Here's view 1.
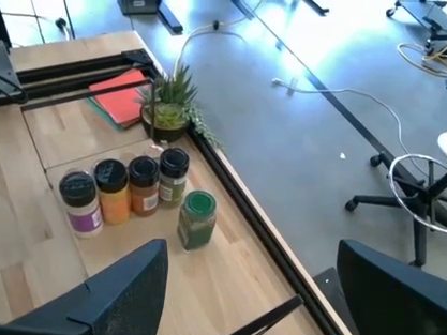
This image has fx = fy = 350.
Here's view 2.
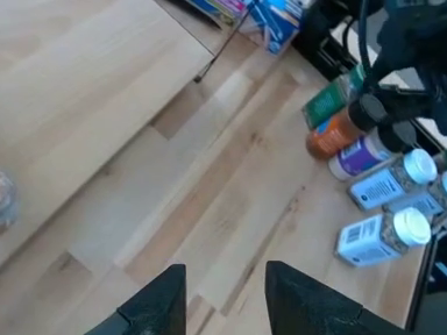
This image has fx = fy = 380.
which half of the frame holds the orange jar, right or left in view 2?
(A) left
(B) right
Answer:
B
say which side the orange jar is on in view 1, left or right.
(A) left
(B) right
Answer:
A
